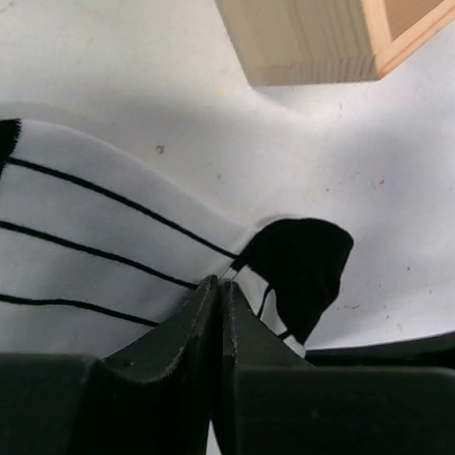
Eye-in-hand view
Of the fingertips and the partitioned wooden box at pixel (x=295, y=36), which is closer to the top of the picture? the partitioned wooden box at pixel (x=295, y=36)
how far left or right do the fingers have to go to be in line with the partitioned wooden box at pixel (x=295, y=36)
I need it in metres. right: 0.022 metres
